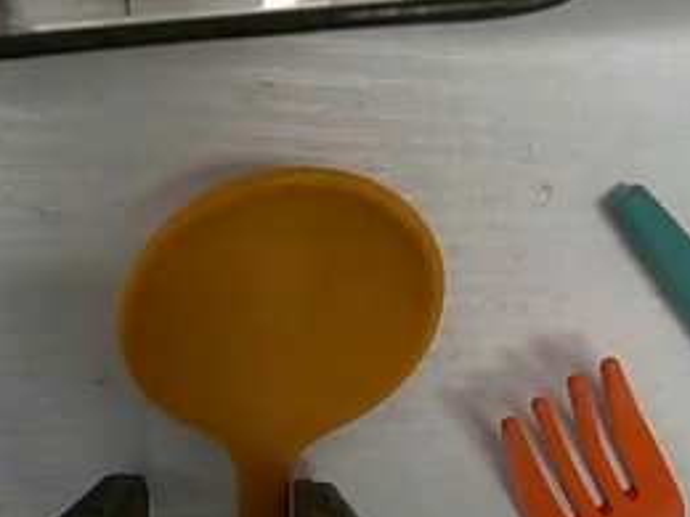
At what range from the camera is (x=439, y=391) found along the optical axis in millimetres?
152

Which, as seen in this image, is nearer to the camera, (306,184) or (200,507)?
(306,184)

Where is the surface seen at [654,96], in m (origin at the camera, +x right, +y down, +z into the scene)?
(0.040, -0.021, 0.144)

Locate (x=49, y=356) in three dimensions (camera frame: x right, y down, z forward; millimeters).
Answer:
(-40, 13, 139)

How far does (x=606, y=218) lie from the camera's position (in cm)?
14.8

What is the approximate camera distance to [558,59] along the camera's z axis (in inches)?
5.51

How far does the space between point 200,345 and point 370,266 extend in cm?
2.4

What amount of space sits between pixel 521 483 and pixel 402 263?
4.6 centimetres

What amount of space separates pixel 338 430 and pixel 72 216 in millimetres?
49

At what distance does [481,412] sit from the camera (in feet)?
0.51

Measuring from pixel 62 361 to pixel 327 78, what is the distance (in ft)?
0.17

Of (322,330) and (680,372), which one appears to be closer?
(322,330)

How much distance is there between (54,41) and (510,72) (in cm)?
7.8

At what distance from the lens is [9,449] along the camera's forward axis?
5.58 inches

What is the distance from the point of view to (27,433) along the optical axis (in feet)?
0.46

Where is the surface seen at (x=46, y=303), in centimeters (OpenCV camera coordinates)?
(-4.0, 0.6, 13.6)

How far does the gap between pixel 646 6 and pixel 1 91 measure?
8.1 centimetres

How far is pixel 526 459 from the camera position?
0.514 ft

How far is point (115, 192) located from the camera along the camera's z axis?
134 millimetres

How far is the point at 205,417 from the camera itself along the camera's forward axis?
138 mm

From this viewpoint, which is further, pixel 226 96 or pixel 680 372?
pixel 680 372
